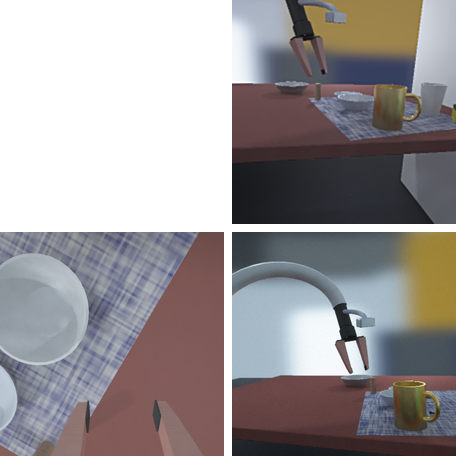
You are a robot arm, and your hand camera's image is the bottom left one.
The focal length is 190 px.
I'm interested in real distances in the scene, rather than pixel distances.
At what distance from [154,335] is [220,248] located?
0.390 ft

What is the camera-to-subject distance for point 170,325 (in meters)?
0.228

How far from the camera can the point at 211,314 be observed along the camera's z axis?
22.2 cm

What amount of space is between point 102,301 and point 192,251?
11.6cm

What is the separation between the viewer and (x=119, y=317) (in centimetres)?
23.2

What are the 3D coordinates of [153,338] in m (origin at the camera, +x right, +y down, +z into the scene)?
(0.051, -0.006, 0.232)

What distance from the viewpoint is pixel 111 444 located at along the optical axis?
257 mm

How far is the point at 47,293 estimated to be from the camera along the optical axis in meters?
0.231

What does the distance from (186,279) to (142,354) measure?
0.100 m

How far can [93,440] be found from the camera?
0.259m

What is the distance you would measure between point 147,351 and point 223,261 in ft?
0.431

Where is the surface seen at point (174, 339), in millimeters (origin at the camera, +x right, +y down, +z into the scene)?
(75, -5, 230)

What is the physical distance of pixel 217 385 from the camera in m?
0.233

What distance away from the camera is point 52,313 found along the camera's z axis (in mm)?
234

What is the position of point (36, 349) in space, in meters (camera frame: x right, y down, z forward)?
(-0.089, 0.006, 0.228)

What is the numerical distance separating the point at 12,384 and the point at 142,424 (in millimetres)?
169

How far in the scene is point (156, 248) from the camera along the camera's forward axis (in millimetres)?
217
